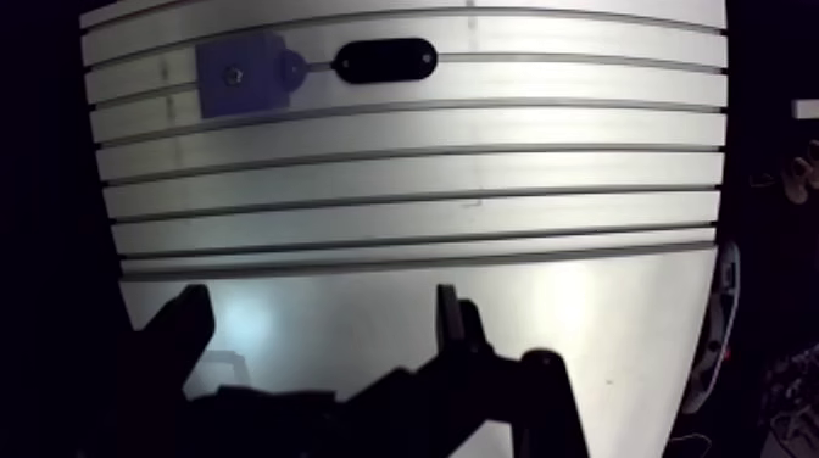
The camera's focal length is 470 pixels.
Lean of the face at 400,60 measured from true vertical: 88°
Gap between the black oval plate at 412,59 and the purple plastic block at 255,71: 3.0 cm
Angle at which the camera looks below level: 73°
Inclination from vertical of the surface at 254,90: 88°
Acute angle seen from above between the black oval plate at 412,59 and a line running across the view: 3°
